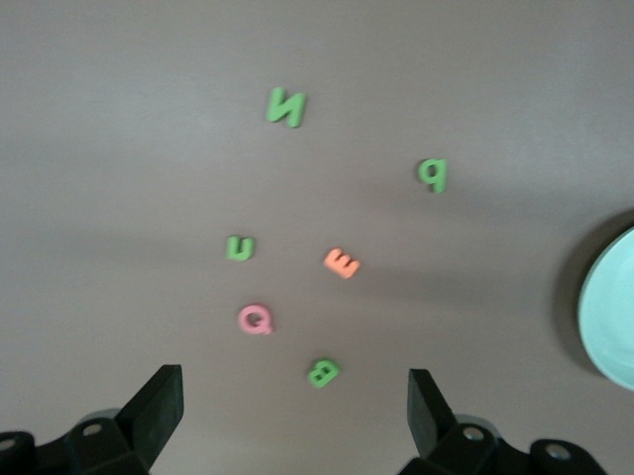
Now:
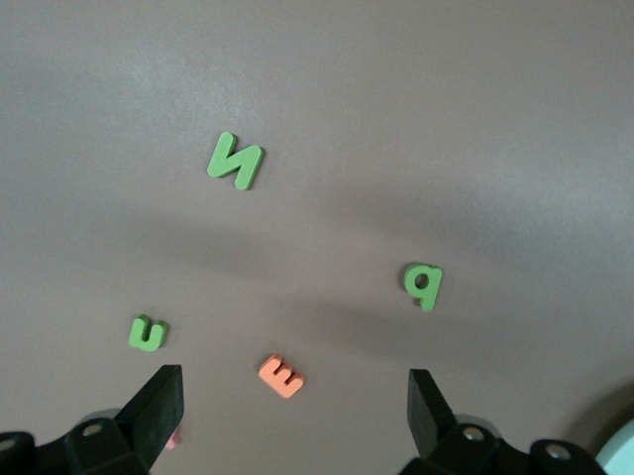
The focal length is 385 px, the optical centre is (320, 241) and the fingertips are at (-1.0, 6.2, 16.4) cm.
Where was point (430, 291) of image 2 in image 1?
[440, 177]
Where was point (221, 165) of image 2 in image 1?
[276, 112]
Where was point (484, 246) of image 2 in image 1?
[473, 136]
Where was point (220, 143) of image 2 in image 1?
[273, 96]
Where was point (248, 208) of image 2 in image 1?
[300, 139]
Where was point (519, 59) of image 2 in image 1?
out of view
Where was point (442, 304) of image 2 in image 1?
[450, 186]
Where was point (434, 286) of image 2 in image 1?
[442, 172]
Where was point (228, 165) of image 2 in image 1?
[281, 111]
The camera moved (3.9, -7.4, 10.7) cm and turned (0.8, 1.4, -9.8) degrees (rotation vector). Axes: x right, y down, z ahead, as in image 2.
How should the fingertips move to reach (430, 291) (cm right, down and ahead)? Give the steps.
In image 1: (440, 177)
Lens distortion: small
Without the rotation = (440, 177) rotated by (-0.8, -1.4, 9.8) degrees = (438, 203)
Parallax in y = 203 - 291 = -88 px
Pixels from centre = 203 - 241 = -38 px
Depth = (focal length × move down - pixels from centre × move ahead) / parallax = (385 × (-7.4) - (-38) × 10.7) / (-88) = (-2849 - (-406.6)) / (-88) = -2442.4 / (-88) = 27.8 cm
Right of the camera = (x - centre x) × depth / focal length = (430 - 320) × 27.8 / 385 = 7.9 cm
Down from the camera = (y - centre y) × depth / focal length = (291 - 241) × 27.8 / 385 = 3.6 cm
Offset = (right, down, depth) - fingertips = (7.9, 3.6, 27.8) - (-1.0, 6.2, 16.4) = (8.9, -2.6, 11.4) cm
If I closed now, would that point be between the fingertips? no
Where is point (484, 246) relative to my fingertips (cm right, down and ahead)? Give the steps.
In image 1: (473, 136)
Lens distortion: small
Without the rotation = (473, 136) rotated by (-0.8, -1.4, 9.8) degrees = (477, 169)
Parallax in y = 169 - 246 = -77 px
Pixels from centre = 169 - 241 = -72 px
Depth = (focal length × move down - pixels from centre × move ahead) / parallax = (385 × (-7.4) - (-72) × 10.7) / (-77) = (-2849 - (-770.4)) / (-77) = -2078.6 / (-77) = 27.0 cm
Right of the camera = (x - centre x) × depth / focal length = (484 - 320) × 27.0 / 385 = 11.5 cm
Down from the camera = (y - centre y) × depth / focal length = (246 - 241) × 27.0 / 385 = 0.4 cm
Offset = (right, down, depth) - fingertips = (11.5, 0.4, 27.0) - (-1.0, 6.2, 16.4) = (12.5, -5.8, 10.6) cm
If I closed now, would that point be between the fingertips? no
